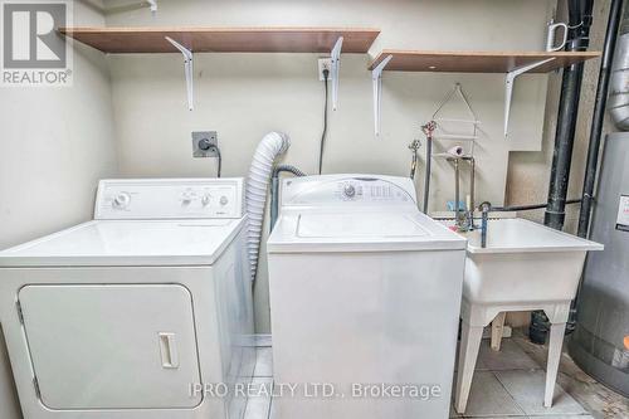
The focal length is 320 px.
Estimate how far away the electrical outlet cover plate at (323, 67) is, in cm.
183.1
